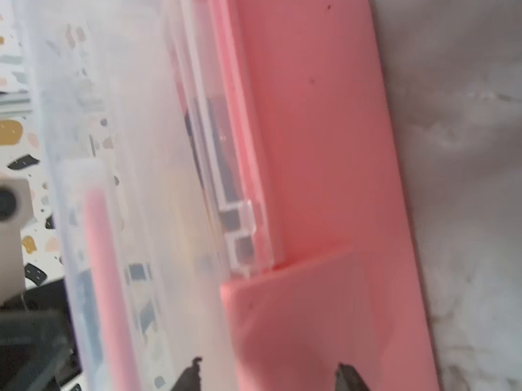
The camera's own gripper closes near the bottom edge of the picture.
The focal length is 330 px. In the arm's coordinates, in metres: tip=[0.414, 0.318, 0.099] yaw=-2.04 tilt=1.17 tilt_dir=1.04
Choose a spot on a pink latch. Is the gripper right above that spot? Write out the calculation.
Pink latch: pixel (294, 337)
Where the gripper would land: (274, 384)
Offset right in the image ≈ -0.007 m (as if seen from straight overhead; perspective puts the point's pixel right of the landing spot)
Offset up in the image ≈ 0.007 m
Image right, in the arm's axes = (cos(yaw), sin(yaw)) = (cos(-2.04), sin(-2.04)) = (-0.452, -0.892)
Image up, in the arm's axes = (-sin(yaw), cos(yaw)) = (0.892, -0.452)
Move = offset right × image right + offset up × image up = -0.007 × (-0.452, -0.892) + 0.007 × (0.892, -0.452) = (0.009, 0.003) m
Goal = tip + move = (0.414, 0.318) + (0.009, 0.003) = (0.423, 0.321) m
Length of the move = √(0.009² + 0.003²) = 0.009 m
Lined up (within 0.02 m)? 0.009 < 0.02, so yes
